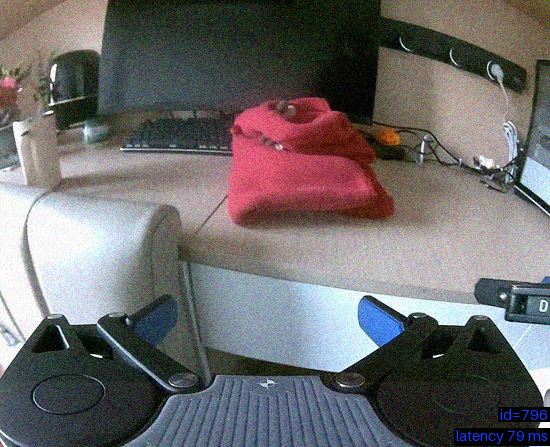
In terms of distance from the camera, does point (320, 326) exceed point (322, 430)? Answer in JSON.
{"value": true}
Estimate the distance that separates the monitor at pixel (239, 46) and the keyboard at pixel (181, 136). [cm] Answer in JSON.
{"value_cm": 25.0}
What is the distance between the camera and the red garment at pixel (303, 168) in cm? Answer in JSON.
{"value_cm": 35.8}
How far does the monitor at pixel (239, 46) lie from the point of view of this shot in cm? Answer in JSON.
{"value_cm": 55.2}
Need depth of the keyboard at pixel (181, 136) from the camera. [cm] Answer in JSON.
{"value_cm": 59.9}
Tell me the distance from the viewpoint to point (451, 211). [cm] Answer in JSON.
{"value_cm": 43.4}
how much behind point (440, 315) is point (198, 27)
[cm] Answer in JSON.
{"value_cm": 26.9}
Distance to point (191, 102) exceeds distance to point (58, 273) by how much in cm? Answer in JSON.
{"value_cm": 37.7}
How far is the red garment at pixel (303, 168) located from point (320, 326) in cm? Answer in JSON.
{"value_cm": 19.4}
